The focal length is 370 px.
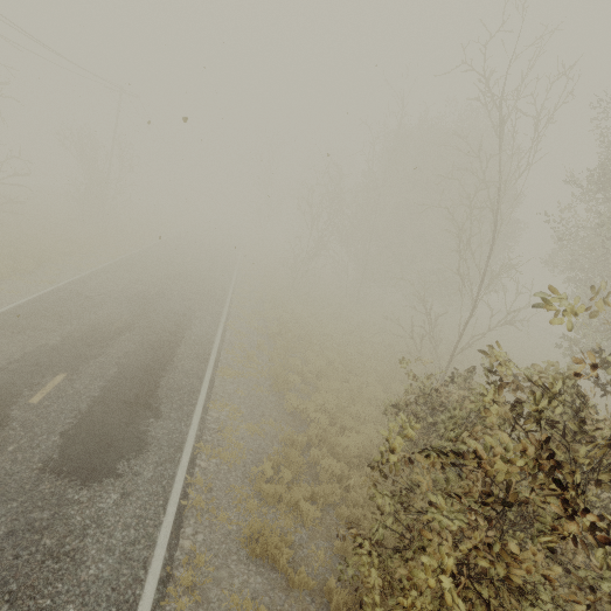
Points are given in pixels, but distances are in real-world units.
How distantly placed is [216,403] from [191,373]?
5.17 feet

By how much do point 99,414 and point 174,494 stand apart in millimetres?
2908

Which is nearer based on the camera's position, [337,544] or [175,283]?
[337,544]

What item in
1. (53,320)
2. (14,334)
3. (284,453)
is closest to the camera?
(284,453)

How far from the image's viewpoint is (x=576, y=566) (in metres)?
4.00

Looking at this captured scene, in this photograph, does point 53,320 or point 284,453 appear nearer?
point 284,453

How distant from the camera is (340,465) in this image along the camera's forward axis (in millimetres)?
9554

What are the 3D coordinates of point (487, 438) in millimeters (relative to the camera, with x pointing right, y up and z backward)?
(1619, -1175, -3418)

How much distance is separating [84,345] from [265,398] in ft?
19.3

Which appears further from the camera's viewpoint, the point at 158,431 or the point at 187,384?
the point at 187,384

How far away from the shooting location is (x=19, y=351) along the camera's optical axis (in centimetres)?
1034

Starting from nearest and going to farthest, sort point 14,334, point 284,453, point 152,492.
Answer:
1. point 152,492
2. point 284,453
3. point 14,334

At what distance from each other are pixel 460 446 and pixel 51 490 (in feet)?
22.3

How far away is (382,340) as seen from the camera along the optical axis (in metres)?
21.5

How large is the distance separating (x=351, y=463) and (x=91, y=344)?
28.3 feet

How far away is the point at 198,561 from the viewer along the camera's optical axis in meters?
6.35

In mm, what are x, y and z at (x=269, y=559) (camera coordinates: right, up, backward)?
(-626, -4352, -6678)

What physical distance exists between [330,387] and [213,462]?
5.57m

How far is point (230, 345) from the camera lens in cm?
1538
